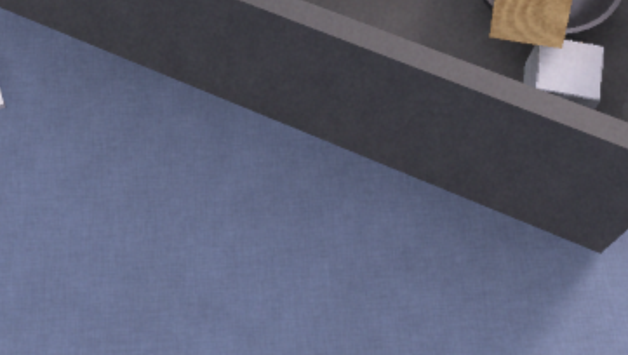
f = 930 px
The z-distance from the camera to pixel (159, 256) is 52.1cm.
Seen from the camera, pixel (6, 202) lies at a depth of 52.6cm.
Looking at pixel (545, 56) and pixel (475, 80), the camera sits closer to pixel (475, 80).
